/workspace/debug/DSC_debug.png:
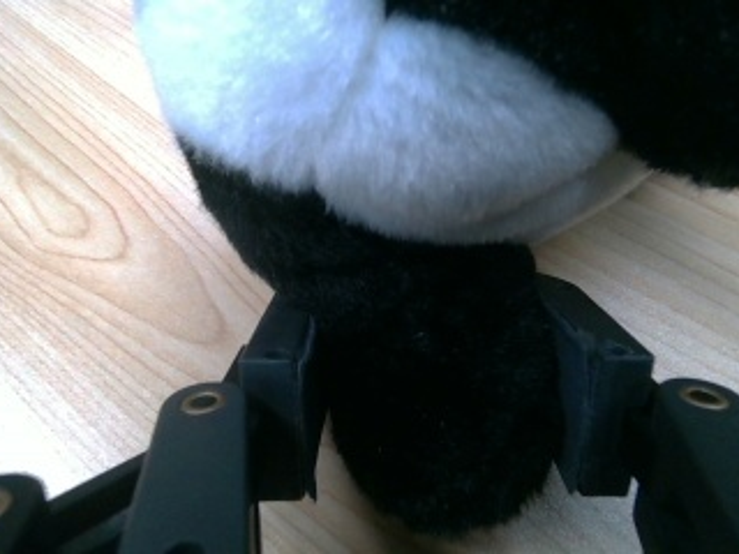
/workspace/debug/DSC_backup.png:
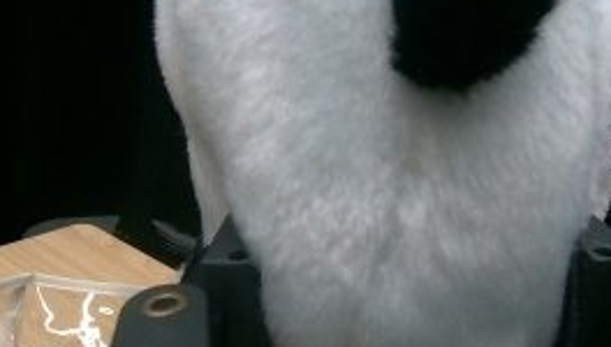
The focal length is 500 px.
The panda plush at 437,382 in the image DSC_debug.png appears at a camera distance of 0.074 meters.
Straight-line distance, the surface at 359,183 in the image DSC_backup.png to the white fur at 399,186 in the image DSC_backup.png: 0.005 meters.
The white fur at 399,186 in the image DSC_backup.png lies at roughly 0.064 meters from the camera.
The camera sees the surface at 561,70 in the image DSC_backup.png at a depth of 0.061 meters.
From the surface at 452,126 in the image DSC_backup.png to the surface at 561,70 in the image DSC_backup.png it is 0.016 meters.
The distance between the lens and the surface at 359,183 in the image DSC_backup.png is 0.065 meters.
